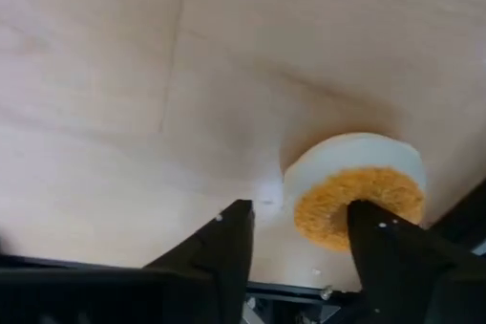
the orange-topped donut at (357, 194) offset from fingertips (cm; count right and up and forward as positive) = 1.7, 0.9, -0.7
